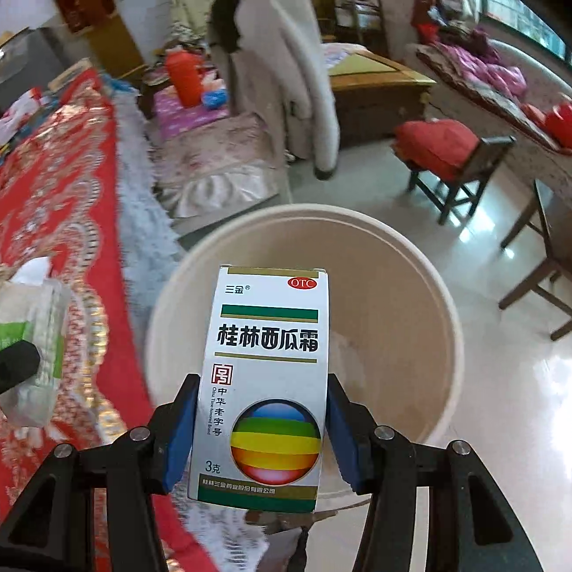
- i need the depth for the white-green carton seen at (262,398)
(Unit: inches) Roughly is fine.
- 4 inches, roughly.
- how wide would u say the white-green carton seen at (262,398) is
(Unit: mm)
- Maybe 47 millimeters.
